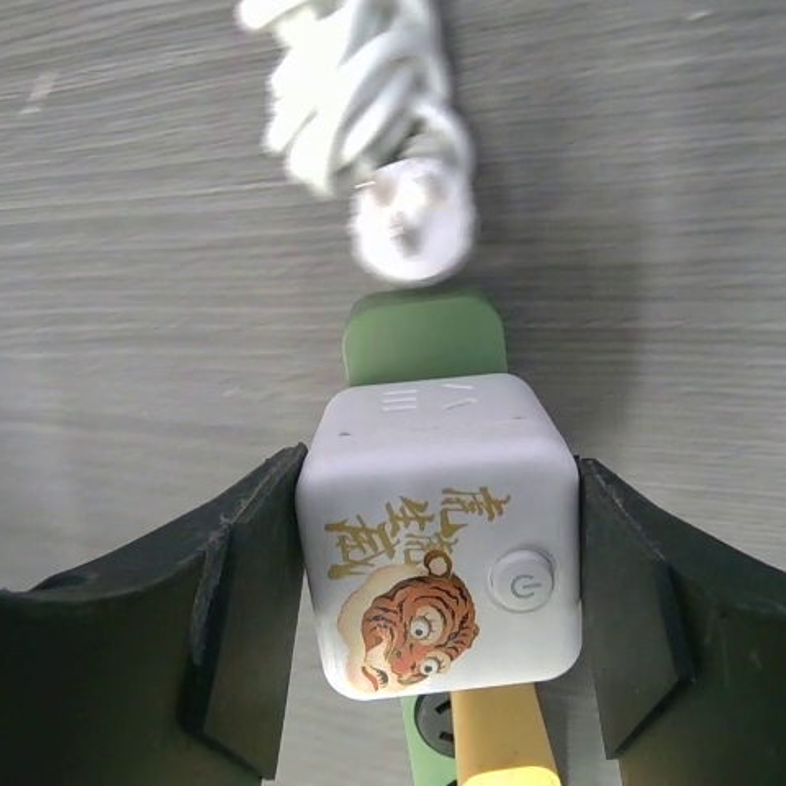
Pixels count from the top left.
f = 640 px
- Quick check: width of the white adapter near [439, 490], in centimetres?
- A gripper closing on the white adapter near [439, 490] needs an opening of about 5.4 cm.
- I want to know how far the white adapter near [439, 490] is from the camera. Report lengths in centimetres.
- The depth of the white adapter near [439, 490] is 12.3 cm.
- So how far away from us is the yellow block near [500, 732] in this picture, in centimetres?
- The yellow block near [500, 732] is at a depth of 17.7 cm.
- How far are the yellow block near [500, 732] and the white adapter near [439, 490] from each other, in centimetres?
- As the crow flies, the yellow block near [500, 732] to the white adapter near [439, 490] is 9.5 cm.
